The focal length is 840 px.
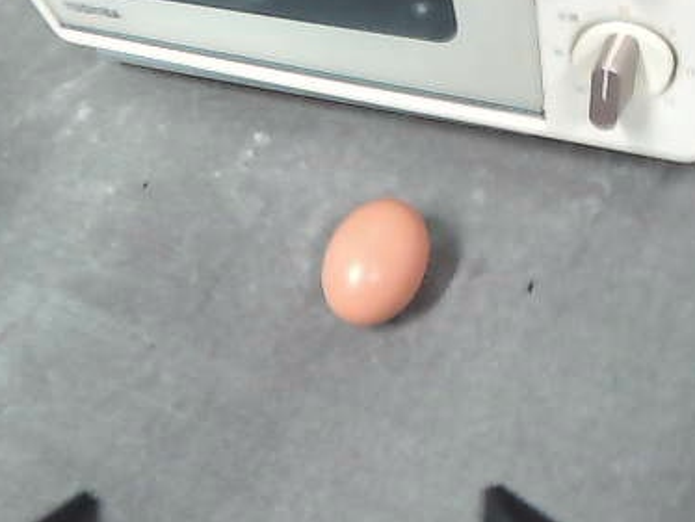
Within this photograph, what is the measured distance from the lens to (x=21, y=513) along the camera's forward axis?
1.195 ft

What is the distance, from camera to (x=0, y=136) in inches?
20.03

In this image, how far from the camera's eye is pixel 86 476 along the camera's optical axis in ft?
1.201

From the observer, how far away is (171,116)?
47.8 centimetres

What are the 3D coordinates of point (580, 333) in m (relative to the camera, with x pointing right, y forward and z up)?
(0.094, 0.345, -0.030)

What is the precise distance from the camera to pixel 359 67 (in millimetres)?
394

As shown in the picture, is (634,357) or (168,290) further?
(168,290)

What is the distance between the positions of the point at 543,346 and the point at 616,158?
98 millimetres

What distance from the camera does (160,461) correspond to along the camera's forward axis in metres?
0.361

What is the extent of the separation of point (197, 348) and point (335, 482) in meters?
0.097

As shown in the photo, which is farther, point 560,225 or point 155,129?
point 155,129

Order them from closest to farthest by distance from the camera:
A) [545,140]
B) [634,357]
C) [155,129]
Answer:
[634,357] → [545,140] → [155,129]

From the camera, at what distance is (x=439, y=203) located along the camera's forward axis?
0.398 metres

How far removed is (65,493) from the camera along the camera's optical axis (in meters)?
0.364

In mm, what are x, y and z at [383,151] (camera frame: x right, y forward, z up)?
(18, 424, 54)

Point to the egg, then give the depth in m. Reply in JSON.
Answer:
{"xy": [378, 259], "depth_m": 0.347}

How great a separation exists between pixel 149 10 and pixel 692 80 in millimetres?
268

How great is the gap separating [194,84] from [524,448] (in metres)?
0.286
